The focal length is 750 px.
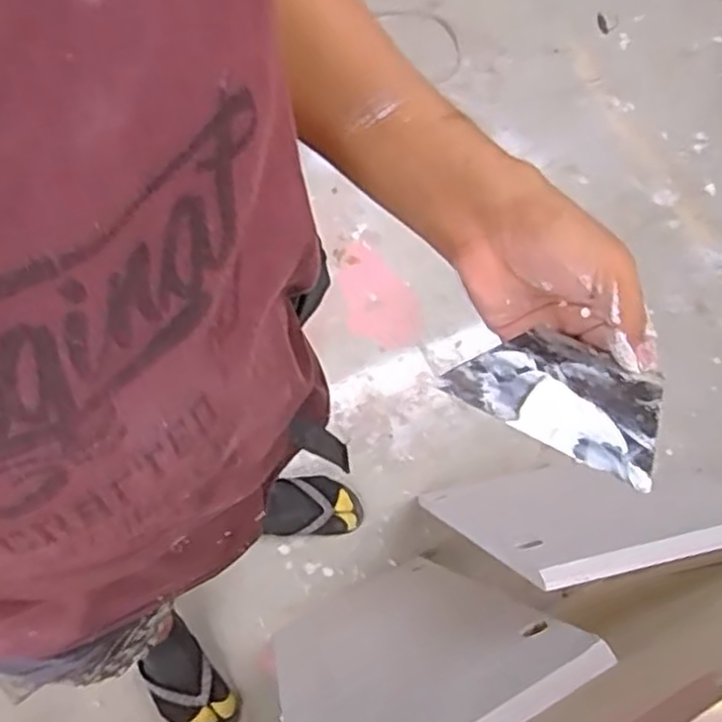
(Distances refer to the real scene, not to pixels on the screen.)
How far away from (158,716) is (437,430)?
2.261ft

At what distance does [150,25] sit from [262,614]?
3.932ft

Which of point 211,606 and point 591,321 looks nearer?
point 591,321

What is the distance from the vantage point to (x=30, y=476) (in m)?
0.273

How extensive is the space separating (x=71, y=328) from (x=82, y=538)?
0.349 ft

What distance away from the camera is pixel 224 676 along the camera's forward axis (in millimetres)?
1239

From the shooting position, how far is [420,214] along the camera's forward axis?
16.03 inches

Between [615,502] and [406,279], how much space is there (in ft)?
1.945

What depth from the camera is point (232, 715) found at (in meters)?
1.235

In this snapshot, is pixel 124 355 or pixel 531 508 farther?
pixel 531 508

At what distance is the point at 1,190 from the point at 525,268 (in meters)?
0.248

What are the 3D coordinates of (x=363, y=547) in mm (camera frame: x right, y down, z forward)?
(6, 336, 1335)

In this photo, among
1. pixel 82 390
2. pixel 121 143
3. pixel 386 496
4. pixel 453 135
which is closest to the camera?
pixel 121 143

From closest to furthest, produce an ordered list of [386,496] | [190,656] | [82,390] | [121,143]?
[121,143]
[82,390]
[190,656]
[386,496]

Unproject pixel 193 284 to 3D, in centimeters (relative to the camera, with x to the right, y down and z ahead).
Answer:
(-6.2, -2.8, 28.6)

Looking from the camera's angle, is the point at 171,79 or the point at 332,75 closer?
the point at 171,79

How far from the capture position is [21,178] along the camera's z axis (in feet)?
0.709

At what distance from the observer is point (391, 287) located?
1477mm

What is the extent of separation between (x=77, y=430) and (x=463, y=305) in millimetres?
1238

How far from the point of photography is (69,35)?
20.5 centimetres

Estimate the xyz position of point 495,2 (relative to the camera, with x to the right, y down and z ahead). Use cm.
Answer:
(32.1, -85.1, 179.7)

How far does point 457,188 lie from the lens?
1.282 feet

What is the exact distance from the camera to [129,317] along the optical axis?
0.273 meters
